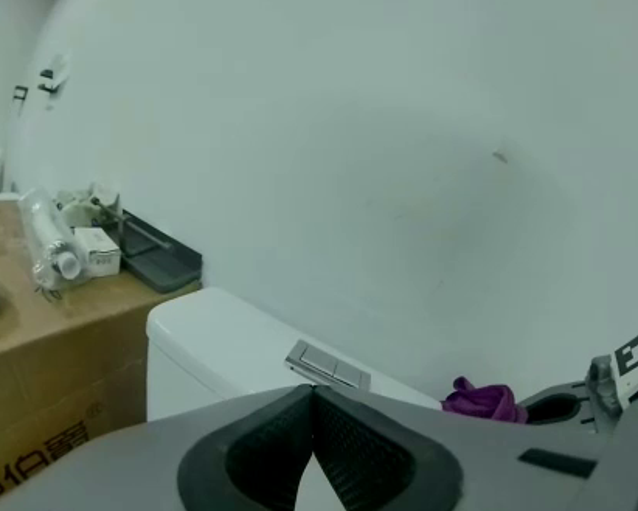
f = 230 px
please estimate depth for the point at (230, 302)
Answer:
11.4 in
Depth reading at the point at (168, 392)?
Answer:
8.2 in
Give the depth of the point at (509, 376) relative to the camera.
Answer:
12.2 in
So how far away from us is the point at (219, 193) in this picture?
Answer:
16.3 in
From where this photo was taken, how far away is the point at (421, 303)?
Answer:
13.4 in
Depth to the point at (177, 269), please.
Answer:
16.6 in
How far is the point at (216, 100) from me, looking through this camera?
Answer:
15.8 in
